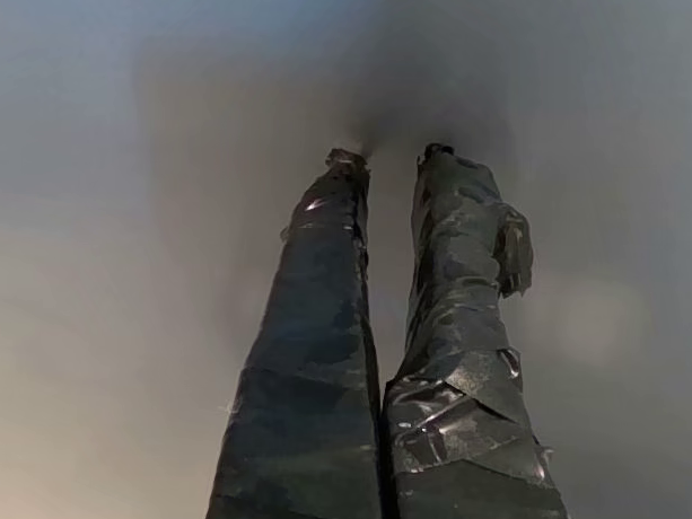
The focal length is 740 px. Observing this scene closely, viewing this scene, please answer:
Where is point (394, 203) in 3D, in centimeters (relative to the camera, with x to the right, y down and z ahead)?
(0.9, -1.1, 14.2)

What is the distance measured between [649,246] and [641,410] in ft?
0.189

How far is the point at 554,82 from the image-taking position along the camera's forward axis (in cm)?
11.9

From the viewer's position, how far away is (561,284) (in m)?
0.153

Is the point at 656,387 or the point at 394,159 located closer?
the point at 394,159

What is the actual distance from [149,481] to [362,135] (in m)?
0.157

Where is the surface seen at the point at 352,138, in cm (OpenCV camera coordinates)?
(0.1, -2.1, 12.8)

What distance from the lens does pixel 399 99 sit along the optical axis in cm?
12.2

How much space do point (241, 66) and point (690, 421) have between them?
0.466ft

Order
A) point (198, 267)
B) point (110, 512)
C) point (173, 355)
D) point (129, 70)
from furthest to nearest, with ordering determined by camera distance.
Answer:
point (110, 512) > point (173, 355) > point (198, 267) > point (129, 70)

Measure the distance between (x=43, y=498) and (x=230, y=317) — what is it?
0.126m

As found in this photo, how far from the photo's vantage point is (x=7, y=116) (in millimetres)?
125

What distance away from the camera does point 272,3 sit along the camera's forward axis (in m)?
0.108

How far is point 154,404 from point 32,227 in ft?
0.236

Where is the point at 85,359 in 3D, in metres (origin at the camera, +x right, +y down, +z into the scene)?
(-0.069, 0.026, 0.189)

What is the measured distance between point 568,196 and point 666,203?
0.058 ft

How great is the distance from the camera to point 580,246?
0.474ft

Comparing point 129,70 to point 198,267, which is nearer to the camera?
point 129,70

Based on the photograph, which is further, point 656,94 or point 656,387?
point 656,387

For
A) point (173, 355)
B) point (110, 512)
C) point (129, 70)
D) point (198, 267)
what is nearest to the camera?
point (129, 70)

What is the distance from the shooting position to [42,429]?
21.2 cm

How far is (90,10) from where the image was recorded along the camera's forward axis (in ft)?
0.360

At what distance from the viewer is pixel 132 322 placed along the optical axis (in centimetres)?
17.7
